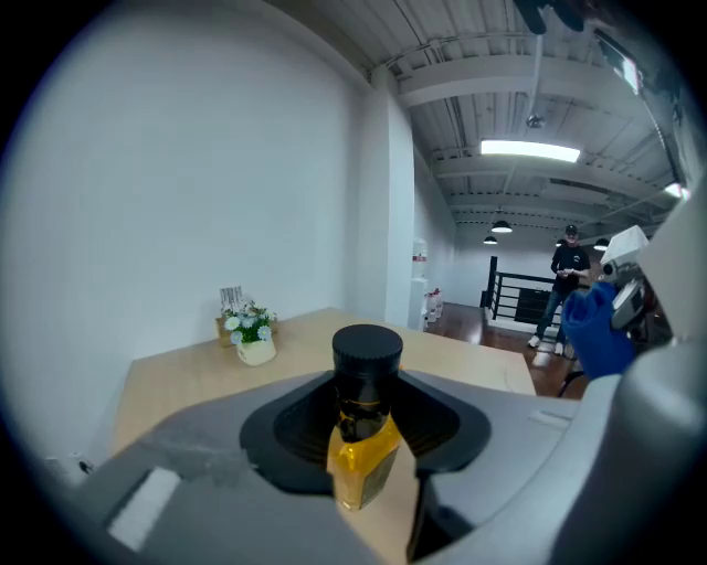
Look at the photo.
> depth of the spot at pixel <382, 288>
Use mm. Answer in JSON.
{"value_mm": 1167}
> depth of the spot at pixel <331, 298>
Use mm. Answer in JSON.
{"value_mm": 1054}
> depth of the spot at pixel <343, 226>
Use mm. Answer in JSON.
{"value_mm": 1060}
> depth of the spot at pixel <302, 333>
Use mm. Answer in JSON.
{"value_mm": 657}
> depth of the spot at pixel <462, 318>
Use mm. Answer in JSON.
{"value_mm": 3000}
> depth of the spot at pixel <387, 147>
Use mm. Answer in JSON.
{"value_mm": 992}
